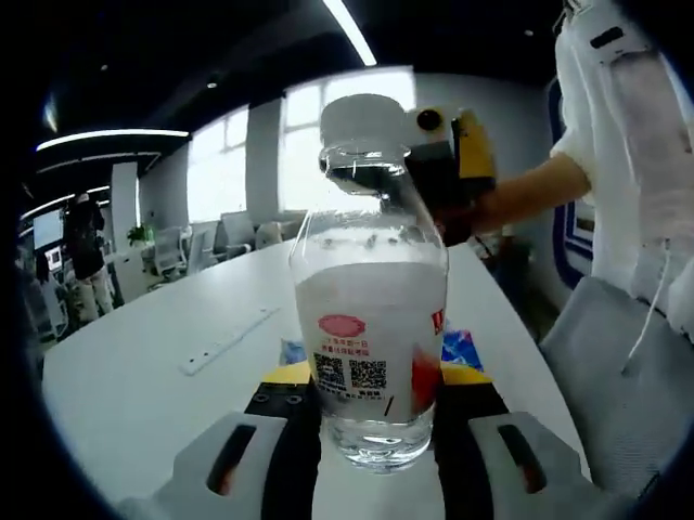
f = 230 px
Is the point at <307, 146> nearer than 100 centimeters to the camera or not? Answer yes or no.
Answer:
no
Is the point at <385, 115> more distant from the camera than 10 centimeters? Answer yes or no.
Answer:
no
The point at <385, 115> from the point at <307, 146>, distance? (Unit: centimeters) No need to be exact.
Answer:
about 294 centimeters
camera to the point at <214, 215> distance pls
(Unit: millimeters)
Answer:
about 3145 millimeters
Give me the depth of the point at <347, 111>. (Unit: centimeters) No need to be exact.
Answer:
about 7 centimeters
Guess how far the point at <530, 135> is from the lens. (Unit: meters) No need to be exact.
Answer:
about 1.72 meters
